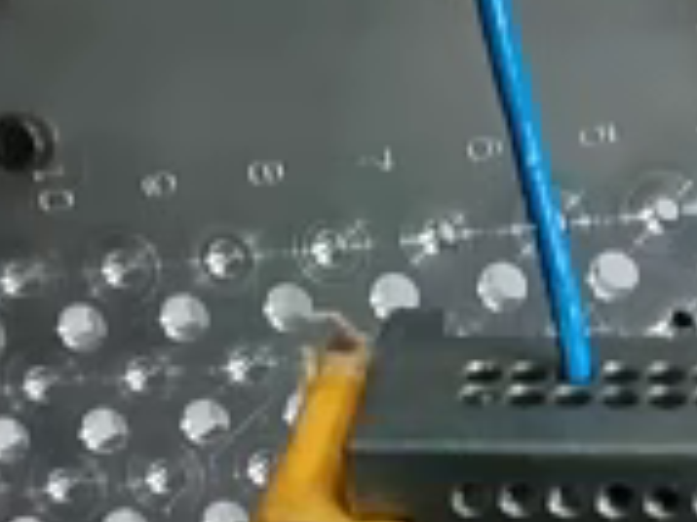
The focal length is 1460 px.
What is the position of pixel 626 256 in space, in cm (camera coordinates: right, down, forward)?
(5.0, -0.1, 26.3)

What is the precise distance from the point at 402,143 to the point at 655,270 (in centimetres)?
5.1

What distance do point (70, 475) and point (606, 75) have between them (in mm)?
129

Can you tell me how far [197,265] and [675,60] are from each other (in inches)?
3.77

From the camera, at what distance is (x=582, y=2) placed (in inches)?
10.23

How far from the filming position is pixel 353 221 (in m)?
0.273

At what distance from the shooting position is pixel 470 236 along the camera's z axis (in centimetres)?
26.8

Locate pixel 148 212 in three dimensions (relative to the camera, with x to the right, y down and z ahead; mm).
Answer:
(-36, -9, 283)

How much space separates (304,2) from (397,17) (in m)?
0.017

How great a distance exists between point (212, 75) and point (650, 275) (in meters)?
0.087

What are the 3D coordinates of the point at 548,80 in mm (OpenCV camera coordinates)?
(36, -33, 265)

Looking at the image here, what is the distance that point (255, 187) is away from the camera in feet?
0.906

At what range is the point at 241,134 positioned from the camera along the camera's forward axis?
27.5cm

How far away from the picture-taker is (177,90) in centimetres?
27.7

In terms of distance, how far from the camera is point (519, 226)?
0.873 ft

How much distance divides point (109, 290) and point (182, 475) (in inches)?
1.49

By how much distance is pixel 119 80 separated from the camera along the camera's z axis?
280 mm

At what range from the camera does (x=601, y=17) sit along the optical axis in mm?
259
